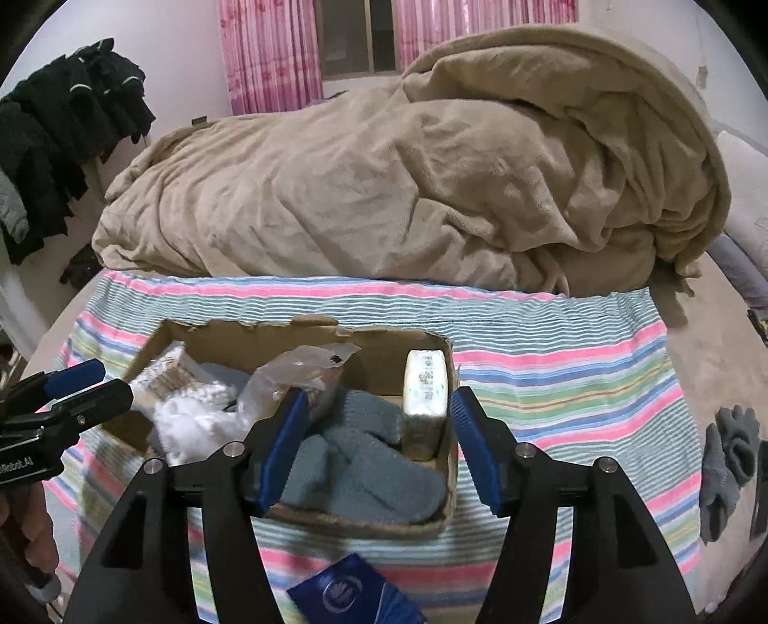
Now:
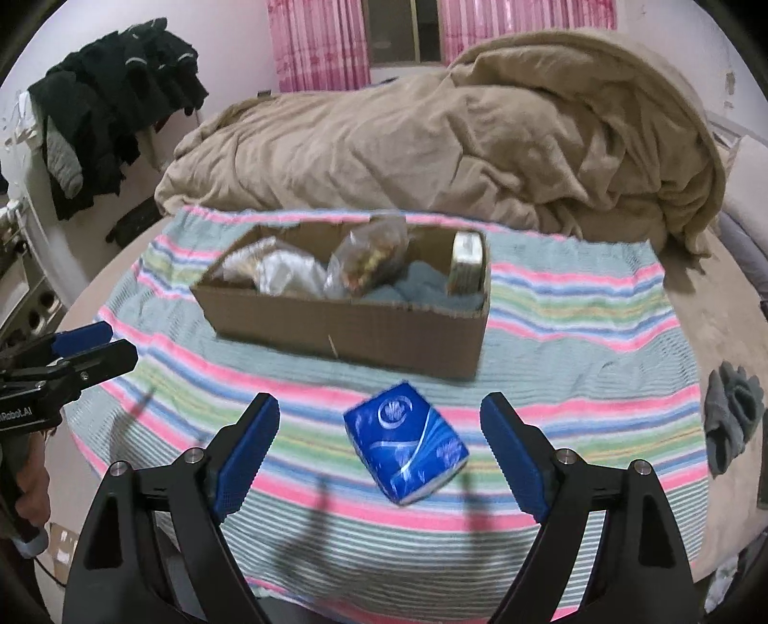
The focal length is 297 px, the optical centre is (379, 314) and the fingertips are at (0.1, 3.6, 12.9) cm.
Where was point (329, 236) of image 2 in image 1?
[245, 341]
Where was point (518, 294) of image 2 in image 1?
[494, 394]
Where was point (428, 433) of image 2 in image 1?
[384, 613]
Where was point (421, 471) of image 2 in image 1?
out of view
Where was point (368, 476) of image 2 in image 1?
out of view
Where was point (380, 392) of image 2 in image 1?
[324, 566]
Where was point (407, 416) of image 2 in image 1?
[356, 599]
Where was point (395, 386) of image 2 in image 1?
[341, 558]
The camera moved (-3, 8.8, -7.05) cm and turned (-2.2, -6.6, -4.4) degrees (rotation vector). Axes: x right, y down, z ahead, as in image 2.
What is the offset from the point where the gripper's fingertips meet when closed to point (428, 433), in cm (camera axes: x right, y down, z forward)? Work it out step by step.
In image 1: (384, 613)
Lens distortion: too large to triangulate
Depth ≈ 17.6 cm
Right of the camera ≈ 3.1 cm
Down from the camera ≈ 7.5 cm
Offset = (right, down, depth) - fingertips = (3.1, 7.5, 17.6) - (0.1, 3.6, 12.9) = (3.0, 3.9, 4.7) cm
Between the fingers? no
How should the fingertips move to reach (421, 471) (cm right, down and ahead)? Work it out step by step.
In image 1: out of view, so can't triangulate
Depth ≈ 15.8 cm
Right of the camera ≈ 2.5 cm
Down from the camera ≈ 9.3 cm
Offset = (right, down, depth) - fingertips = (2.5, 9.3, 15.8) - (0.1, 3.6, 12.9) = (2.4, 5.7, 2.9) cm
Between the fingers? no
